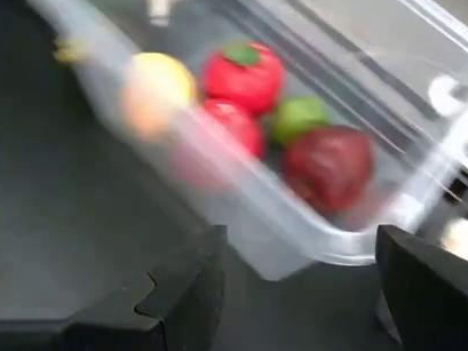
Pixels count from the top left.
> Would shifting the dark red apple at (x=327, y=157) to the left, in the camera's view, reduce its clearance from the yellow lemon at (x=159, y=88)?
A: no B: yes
B
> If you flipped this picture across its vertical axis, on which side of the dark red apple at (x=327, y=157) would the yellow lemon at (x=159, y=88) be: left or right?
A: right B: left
A
